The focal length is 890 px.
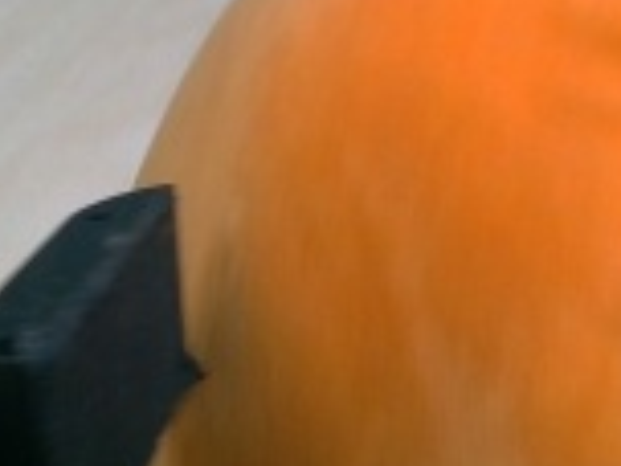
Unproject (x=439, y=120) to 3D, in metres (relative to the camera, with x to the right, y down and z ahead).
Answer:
(0.016, -0.014, 0.108)

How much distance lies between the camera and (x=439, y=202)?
9.5 cm

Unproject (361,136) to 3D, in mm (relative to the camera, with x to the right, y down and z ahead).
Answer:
(6, -10, 96)

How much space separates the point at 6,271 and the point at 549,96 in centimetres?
13.8

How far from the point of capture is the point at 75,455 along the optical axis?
7.2 centimetres

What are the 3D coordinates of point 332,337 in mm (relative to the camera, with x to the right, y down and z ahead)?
(3, 11, 92)

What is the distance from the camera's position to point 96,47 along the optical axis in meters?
0.248

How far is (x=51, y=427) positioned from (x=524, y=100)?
0.222 ft

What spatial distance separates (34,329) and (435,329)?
38 millimetres

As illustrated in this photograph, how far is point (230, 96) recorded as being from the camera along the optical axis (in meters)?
0.113

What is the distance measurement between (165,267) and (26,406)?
28 mm

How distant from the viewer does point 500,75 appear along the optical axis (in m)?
0.109

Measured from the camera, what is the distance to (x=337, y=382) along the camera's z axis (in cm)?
9.1

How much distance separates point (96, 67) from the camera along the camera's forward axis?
24.3cm

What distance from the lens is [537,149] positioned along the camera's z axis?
10.5 centimetres

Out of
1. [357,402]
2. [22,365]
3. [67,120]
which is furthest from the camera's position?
[67,120]

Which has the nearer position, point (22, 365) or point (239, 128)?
point (22, 365)

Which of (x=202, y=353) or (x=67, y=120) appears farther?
(x=67, y=120)

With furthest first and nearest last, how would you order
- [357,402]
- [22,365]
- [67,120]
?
[67,120] > [357,402] > [22,365]

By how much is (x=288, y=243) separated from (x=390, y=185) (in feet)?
0.042

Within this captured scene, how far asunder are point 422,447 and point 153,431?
0.087 ft

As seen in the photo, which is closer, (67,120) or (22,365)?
(22,365)

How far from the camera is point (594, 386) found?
0.094 meters
